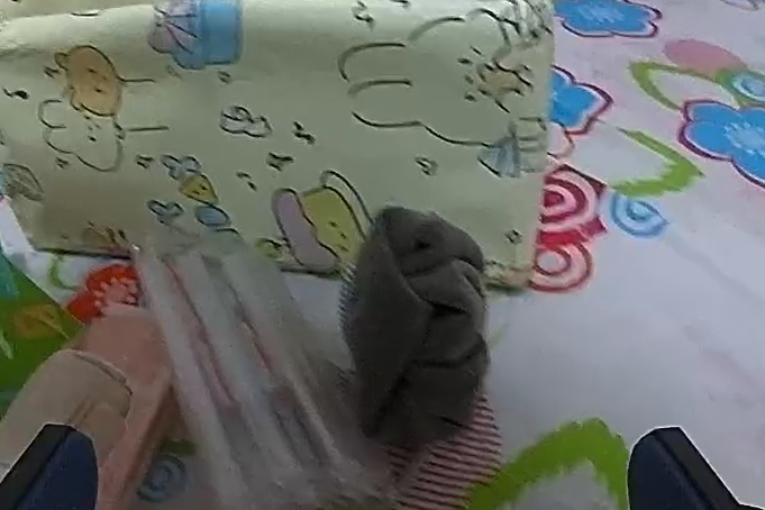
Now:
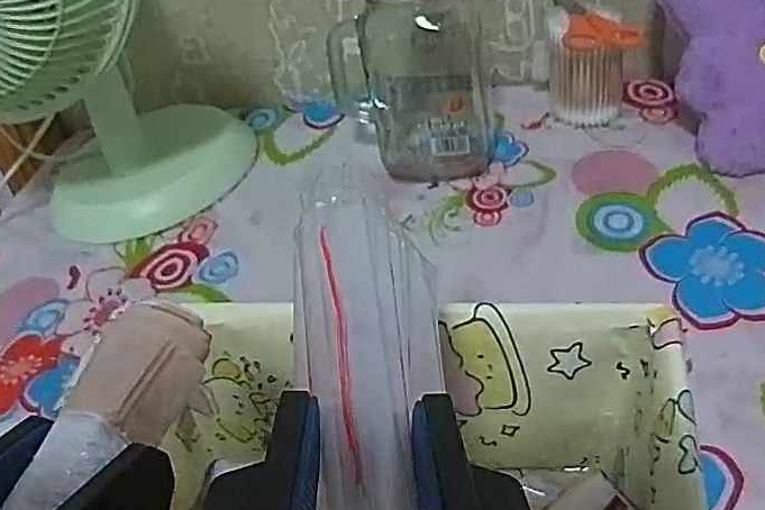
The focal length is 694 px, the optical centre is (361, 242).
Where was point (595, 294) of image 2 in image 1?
hidden
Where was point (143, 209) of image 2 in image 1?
out of view
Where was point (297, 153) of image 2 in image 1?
out of view
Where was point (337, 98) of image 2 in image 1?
out of view
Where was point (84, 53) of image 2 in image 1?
out of view
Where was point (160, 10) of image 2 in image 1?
out of view
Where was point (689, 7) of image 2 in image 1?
out of view
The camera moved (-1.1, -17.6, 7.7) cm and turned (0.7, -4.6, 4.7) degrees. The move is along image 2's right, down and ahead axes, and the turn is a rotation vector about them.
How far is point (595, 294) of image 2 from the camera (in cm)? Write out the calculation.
Same point in image 1: hidden, so can't triangulate
Depth by eye ≈ 34.4 cm
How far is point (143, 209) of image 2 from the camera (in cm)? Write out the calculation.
Same point in image 1: out of view, so can't triangulate
Depth by eye ≈ 47.0 cm
